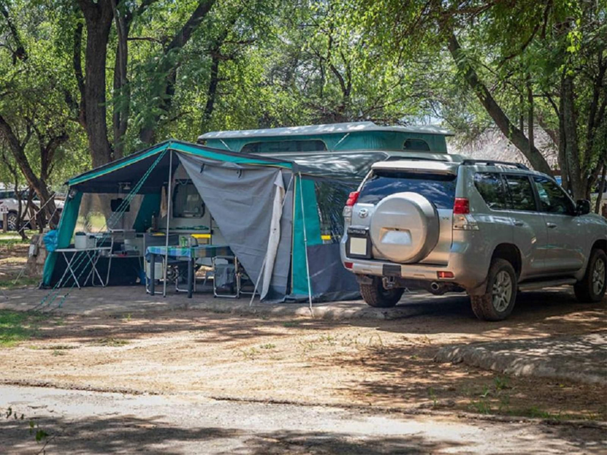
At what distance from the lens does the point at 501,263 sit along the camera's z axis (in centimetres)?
1162

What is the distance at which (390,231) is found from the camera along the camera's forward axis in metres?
11.4

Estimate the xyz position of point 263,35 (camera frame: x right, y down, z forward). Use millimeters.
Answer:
(-940, -4480, 22688)

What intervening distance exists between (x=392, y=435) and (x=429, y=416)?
728mm

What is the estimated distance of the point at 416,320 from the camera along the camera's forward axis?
12070 millimetres

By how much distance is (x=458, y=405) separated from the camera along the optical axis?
22.7 feet

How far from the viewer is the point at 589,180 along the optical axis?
20625 mm

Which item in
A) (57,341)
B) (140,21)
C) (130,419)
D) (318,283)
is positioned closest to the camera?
(130,419)

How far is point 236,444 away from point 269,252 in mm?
8295

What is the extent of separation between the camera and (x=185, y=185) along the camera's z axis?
55.7ft

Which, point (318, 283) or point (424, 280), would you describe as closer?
point (424, 280)

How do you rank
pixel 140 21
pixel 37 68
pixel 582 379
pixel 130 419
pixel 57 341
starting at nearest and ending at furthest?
1. pixel 130 419
2. pixel 582 379
3. pixel 57 341
4. pixel 140 21
5. pixel 37 68

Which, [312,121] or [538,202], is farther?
[312,121]

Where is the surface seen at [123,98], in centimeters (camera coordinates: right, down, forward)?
(-394, -282, 2128)

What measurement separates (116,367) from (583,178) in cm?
1300

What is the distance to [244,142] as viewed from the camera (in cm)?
1747

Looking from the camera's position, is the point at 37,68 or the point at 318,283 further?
the point at 37,68

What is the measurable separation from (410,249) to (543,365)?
10.9ft

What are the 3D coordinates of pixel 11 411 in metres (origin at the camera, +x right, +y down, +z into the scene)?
(-1.98, 1.25, 6.59)

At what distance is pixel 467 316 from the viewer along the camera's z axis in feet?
40.7

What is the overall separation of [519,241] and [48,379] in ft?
20.3

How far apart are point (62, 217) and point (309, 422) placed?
37.3 feet

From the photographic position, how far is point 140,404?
273 inches
